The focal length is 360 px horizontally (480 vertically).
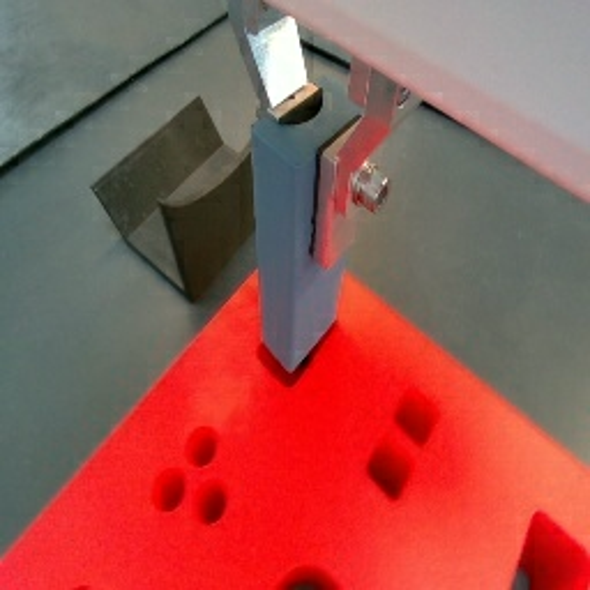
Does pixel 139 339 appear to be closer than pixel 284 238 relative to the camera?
No

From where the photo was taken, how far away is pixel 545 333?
258mm

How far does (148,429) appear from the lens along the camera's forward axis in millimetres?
179

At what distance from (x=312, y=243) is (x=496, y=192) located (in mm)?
261

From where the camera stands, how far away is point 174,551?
0.15 m

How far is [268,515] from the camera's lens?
160 millimetres

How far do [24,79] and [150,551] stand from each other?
14.93 inches

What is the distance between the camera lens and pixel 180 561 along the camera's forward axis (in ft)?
0.50

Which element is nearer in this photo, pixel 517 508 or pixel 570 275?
pixel 517 508

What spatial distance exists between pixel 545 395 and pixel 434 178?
16.8cm

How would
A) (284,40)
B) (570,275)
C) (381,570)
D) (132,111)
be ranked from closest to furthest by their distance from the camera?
(284,40) → (381,570) → (570,275) → (132,111)

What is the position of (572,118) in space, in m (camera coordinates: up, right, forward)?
(0.022, 0.046, 0.058)

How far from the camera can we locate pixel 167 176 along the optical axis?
0.32 m

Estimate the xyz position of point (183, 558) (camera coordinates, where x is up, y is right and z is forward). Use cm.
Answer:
(-8.3, -4.5, 15.2)

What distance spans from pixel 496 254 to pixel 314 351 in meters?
0.19

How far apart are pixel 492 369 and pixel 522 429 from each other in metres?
0.07

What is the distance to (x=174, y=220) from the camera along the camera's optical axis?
0.745ft

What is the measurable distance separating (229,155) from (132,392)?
0.19 metres

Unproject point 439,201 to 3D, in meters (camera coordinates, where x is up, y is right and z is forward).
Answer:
(0.064, 0.135, 0.321)

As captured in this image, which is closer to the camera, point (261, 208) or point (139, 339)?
point (261, 208)

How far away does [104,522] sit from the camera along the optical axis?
0.16 meters

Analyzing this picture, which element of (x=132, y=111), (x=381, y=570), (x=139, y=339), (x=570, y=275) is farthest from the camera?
(x=132, y=111)

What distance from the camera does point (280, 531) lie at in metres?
0.16
